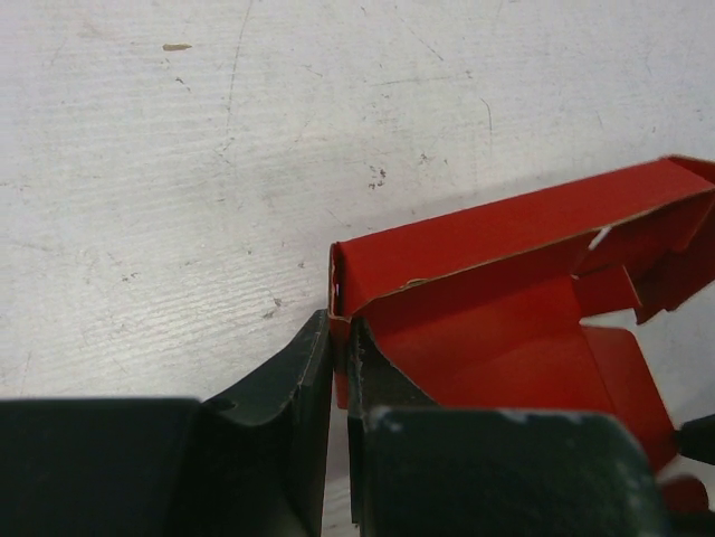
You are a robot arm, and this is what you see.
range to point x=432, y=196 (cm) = 21.3
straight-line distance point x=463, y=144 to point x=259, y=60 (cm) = 10.8
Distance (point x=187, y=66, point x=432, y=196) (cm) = 13.0
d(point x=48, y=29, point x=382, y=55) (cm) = 15.2
